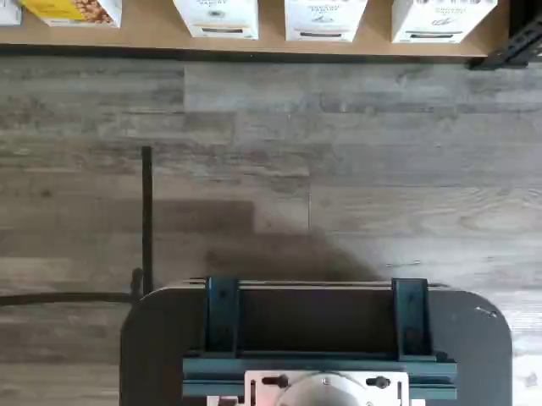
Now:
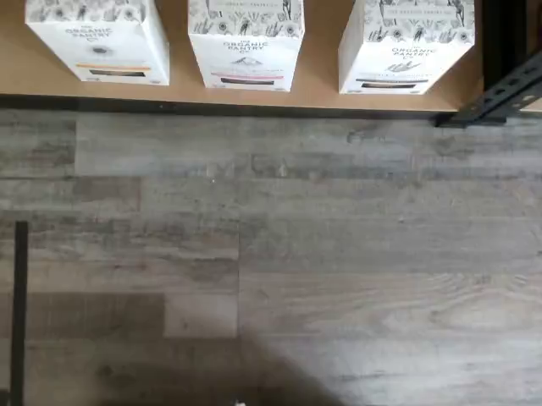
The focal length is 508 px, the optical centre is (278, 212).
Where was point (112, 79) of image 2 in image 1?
[216, 34]
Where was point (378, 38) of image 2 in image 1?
[425, 1]
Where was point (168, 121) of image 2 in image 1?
[254, 67]
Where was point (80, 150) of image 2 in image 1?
[187, 92]
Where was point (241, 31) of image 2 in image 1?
out of view
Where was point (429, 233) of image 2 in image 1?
[461, 155]
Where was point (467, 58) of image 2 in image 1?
[493, 14]
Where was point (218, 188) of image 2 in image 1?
[293, 120]
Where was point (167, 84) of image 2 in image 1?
[257, 38]
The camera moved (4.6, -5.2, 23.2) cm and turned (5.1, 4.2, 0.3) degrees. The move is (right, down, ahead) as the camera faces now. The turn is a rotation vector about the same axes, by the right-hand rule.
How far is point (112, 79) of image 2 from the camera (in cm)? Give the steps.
Same point in image 1: (216, 34)
Lens distortion: small
Without the rotation = (216, 34) rotated by (-5.1, -4.2, -0.3) degrees = (179, 82)
Disparity in x = 179 - 112 = 67 px
Pixels from centre = 179 - 278 = -99 px
Depth = (focal length * move right - pixels from centre * move ahead) / disparity = (508 * 4.6 - (-99) * 23.2) / 67 = (2336.8 - (-2296.8)) / 67 = 4633.6 / 67 = 69.2 cm
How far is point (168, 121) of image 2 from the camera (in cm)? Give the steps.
Same point in image 1: (254, 67)
Lens distortion: small
Without the rotation = (254, 67) rotated by (-5.1, -4.2, -0.3) degrees = (217, 114)
Disparity in x = 217 - 168 = 49 px
Pixels from centre = 217 - 278 = -61 px
Depth = (focal length * move right - pixels from centre * move ahead) / disparity = (508 * 4.6 - (-61) * 23.2) / 49 = (2336.8 - (-1415.2)) / 49 = 3752 / 49 = 76.6 cm
